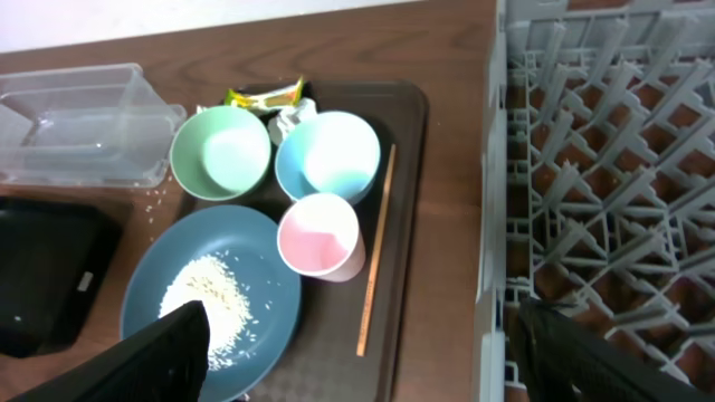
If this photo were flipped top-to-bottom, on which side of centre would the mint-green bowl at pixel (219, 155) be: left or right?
left
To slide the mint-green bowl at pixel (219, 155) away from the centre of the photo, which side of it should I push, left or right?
right
